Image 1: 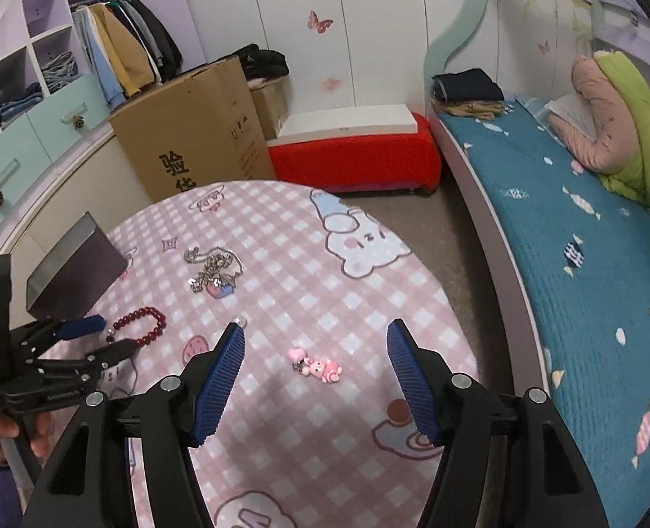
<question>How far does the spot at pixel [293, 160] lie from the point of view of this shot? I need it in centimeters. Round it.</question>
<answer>approx. 119 centimeters</answer>
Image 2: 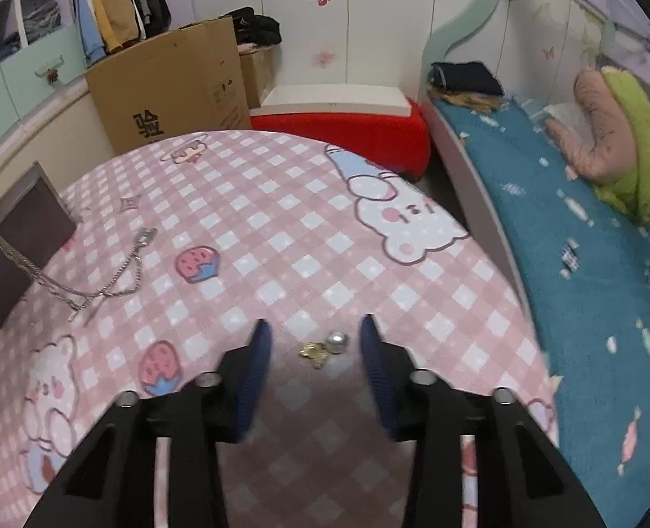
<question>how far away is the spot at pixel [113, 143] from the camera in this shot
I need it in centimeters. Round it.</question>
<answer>approx. 70 centimeters</answer>
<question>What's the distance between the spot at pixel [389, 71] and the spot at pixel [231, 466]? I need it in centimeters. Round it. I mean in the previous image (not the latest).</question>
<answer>approx. 152 centimeters</answer>
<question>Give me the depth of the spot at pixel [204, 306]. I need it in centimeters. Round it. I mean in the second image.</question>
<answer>approx. 13 centimeters</answer>
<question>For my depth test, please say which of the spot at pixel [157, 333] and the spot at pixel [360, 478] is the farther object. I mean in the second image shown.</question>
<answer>the spot at pixel [157, 333]</answer>
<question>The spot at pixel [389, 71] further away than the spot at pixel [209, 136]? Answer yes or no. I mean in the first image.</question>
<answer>yes</answer>
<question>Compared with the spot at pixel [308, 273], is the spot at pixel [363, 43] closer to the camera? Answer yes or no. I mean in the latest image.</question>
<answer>no</answer>
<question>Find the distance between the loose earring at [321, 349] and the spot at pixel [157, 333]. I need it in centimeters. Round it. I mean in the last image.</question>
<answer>approx. 9 centimeters</answer>
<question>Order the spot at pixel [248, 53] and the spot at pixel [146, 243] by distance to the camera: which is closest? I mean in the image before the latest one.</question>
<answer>the spot at pixel [146, 243]</answer>
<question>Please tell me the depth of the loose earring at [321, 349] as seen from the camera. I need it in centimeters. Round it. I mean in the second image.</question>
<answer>approx. 12 centimeters</answer>
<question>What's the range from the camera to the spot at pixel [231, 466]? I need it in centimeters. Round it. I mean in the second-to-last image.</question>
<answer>approx. 14 centimeters</answer>
